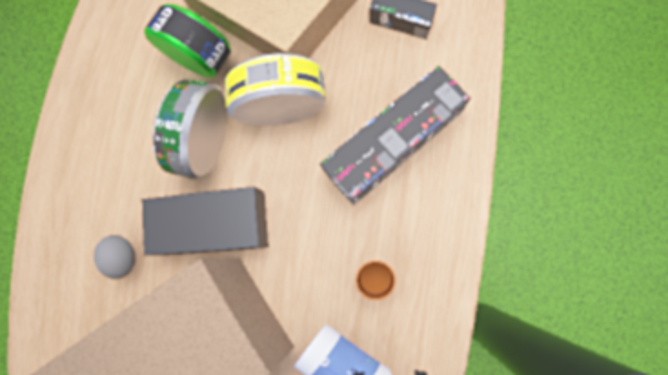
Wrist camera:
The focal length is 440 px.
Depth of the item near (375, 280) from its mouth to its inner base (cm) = 3
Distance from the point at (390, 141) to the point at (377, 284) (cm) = 13
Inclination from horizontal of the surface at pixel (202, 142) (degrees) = 90
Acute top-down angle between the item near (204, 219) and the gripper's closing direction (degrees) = 4
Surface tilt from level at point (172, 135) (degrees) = 22
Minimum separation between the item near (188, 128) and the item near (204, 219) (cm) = 1
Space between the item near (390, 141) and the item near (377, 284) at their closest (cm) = 5
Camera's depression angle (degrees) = 80
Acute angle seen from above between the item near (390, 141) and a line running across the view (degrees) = 40
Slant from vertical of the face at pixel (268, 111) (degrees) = 0
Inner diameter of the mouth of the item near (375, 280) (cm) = 3
